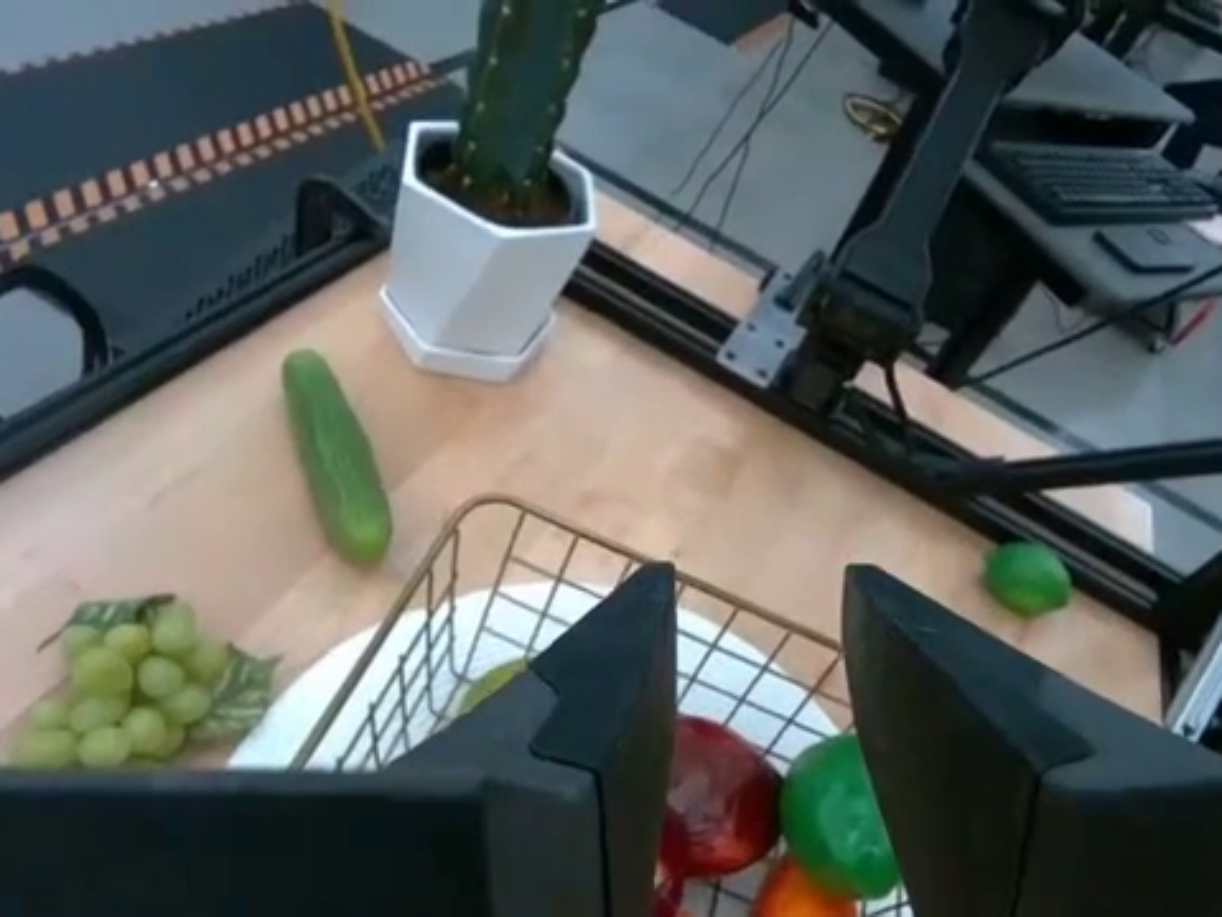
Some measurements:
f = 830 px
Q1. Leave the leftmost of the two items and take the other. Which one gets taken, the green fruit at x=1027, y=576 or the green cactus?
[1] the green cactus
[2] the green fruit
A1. [2]

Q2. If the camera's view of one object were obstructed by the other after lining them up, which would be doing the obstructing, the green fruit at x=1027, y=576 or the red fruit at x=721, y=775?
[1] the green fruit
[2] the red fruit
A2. [2]

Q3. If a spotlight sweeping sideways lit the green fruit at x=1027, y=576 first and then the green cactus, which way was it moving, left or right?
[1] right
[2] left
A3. [2]

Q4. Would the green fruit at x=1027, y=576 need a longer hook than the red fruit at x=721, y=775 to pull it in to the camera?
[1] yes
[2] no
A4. [1]

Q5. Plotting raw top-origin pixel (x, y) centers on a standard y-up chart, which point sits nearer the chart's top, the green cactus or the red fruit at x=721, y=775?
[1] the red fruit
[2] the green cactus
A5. [1]

